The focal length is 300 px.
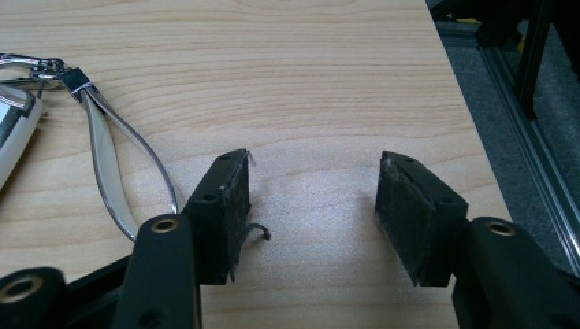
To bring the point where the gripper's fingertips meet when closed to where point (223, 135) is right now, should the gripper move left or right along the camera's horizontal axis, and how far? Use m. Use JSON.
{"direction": "left", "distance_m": 0.037}

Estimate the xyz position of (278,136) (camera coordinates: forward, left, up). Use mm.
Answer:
(125, 5, 12)

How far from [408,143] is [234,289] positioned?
8.9 centimetres

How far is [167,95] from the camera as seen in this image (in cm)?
13.6

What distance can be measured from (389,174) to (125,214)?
0.092m

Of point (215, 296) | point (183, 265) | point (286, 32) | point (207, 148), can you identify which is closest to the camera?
point (183, 265)

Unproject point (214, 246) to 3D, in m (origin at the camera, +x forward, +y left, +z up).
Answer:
(0.070, 0.018, -0.019)

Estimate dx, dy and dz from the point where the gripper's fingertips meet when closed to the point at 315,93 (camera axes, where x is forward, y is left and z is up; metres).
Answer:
(0.025, -0.003, 0.039)

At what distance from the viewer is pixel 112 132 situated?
0.411ft

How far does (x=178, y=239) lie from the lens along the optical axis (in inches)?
2.40

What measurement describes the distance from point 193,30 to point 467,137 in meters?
0.145

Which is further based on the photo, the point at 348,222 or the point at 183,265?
the point at 348,222

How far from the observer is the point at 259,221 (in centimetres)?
10.7

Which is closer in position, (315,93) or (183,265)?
(183,265)

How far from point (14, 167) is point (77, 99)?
0.036 meters

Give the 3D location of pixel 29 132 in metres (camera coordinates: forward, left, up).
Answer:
(0.116, 0.102, 0.013)

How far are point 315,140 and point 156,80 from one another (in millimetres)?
81

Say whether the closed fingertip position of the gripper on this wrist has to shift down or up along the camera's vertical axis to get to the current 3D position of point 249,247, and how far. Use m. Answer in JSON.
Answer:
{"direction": "down", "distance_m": 0.022}

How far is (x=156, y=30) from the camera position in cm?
15.8

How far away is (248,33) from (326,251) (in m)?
0.119

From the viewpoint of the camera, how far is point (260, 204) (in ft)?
0.361

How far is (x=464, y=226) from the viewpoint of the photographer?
6.6 centimetres

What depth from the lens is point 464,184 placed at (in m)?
0.115

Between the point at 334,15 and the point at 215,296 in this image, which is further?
the point at 334,15

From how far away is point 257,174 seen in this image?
11.6 cm

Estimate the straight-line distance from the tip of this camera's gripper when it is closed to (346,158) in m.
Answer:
0.019

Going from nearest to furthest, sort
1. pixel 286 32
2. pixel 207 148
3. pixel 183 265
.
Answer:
pixel 183 265 < pixel 207 148 < pixel 286 32
